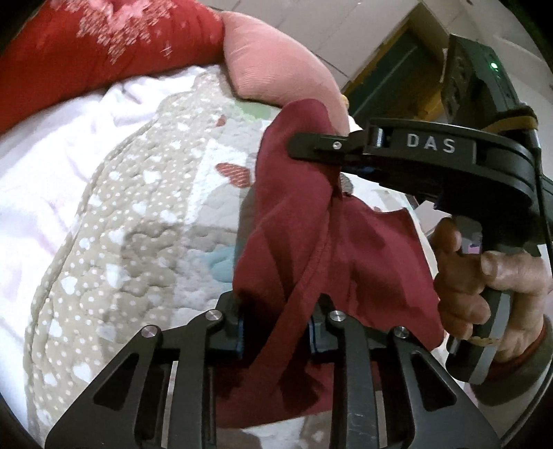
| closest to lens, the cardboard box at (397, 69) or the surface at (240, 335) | the surface at (240, 335) |
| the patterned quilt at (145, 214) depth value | 0.142 meters |
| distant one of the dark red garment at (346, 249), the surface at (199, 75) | the surface at (199, 75) |
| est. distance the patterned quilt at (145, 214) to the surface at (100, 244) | 0.045 meters |
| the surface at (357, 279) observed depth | 0.206 meters |
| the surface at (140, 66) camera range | 0.214 meters |
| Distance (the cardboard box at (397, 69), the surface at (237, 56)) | 3.171 meters |
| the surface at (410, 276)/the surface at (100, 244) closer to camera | the surface at (100, 244) |
